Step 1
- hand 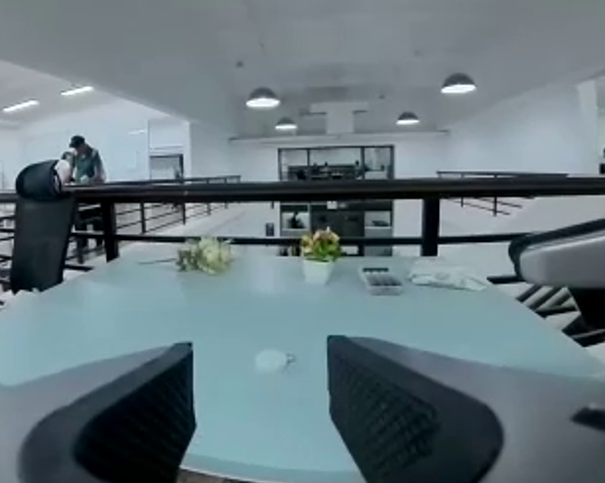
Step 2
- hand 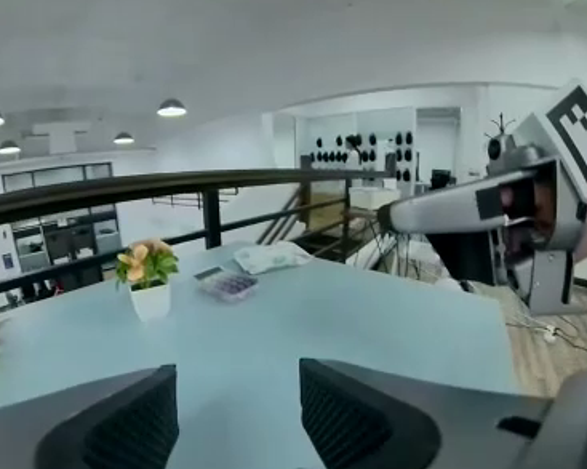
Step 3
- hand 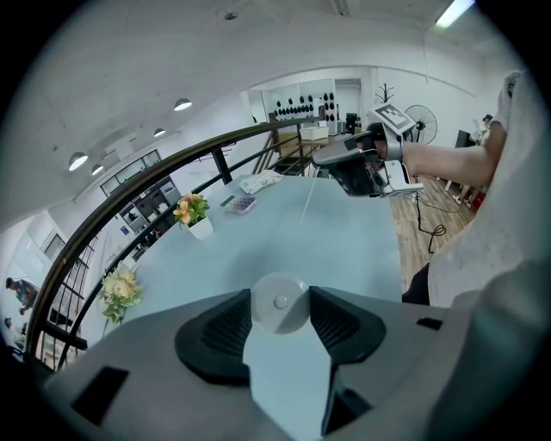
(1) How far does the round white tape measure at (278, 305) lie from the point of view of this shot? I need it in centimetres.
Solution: 8.9
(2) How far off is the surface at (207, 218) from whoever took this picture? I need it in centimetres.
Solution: 37.4
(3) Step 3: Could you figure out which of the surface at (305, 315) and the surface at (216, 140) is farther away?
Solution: surface at (216, 140)
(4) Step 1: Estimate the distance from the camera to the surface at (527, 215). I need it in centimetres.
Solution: 249.8
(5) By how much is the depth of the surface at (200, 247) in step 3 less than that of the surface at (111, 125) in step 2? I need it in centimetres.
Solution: 403.6
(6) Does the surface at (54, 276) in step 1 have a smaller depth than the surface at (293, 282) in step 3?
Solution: no
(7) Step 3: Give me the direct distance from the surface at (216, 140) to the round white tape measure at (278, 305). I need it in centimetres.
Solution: 88.7
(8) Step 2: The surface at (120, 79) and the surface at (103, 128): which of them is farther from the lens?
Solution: surface at (103, 128)
